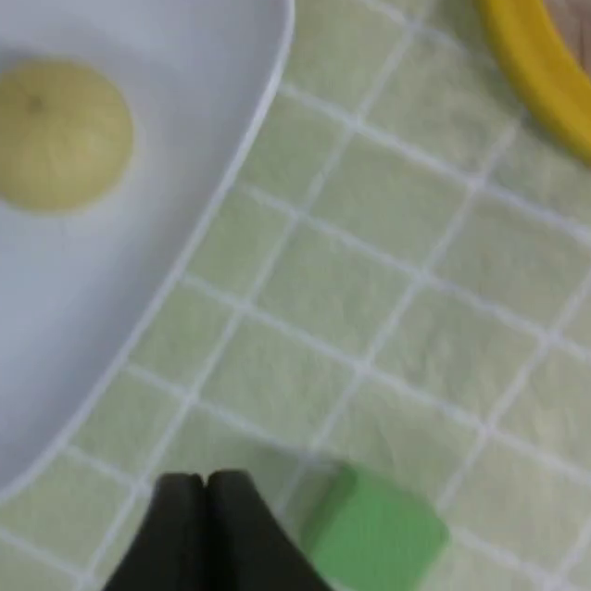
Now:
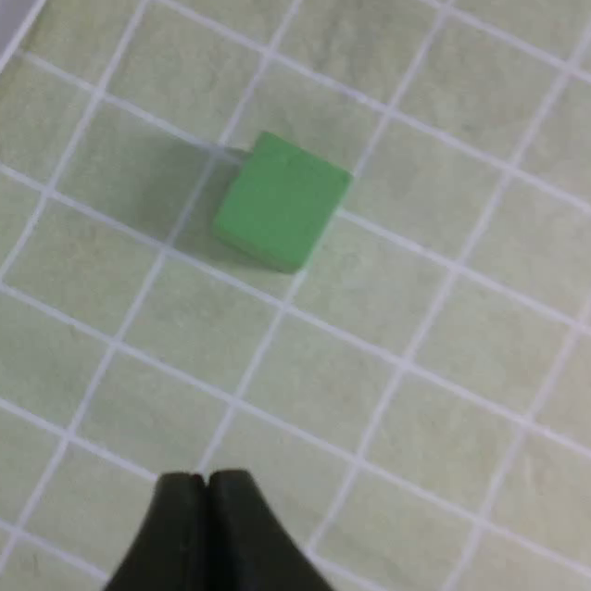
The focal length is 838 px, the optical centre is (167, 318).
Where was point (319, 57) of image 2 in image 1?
[414, 372]
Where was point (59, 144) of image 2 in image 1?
[151, 445]
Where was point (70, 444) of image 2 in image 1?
out of view
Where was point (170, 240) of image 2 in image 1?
hidden
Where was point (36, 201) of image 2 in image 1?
[126, 494]
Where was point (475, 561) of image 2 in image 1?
out of view
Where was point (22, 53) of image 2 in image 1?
[117, 355]
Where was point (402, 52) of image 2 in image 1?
[502, 373]
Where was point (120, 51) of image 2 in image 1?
[214, 357]
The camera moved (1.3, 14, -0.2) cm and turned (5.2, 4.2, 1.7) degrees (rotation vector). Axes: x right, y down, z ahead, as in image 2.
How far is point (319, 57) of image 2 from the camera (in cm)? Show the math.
Same point in image 1: (414, 372)
Lens distortion: small
Without the rotation = (414, 372) rotated by (-5.2, -4.2, -1.7) degrees = (353, 441)
Parallax in y = 441 - 57 = 384 px
Pixels from centre = 441 - 318 = 123 px
Depth = (focal length * move down - pixels from centre * move ahead) / parallax = (838 * 14 - 123 * (-0.2)) / 384 = (11732 - (-24.6)) / 384 = 11756.6 / 384 = 30.6 cm
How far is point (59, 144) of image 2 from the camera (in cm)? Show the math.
Same point in image 1: (151, 445)
Lens distortion: small
Without the rotation = (151, 445) rotated by (-5.2, -4.2, -1.7) degrees = (93, 526)
Parallax in y = 526 - 144 = 382 px
Pixels from centre = 526 - 318 = 208 px
Depth = (focal length * move down - pixels from centre * move ahead) / parallax = (838 * 14 - 208 * (-0.2)) / 382 = (11732 - (-41.6)) / 382 = 11773.6 / 382 = 30.8 cm
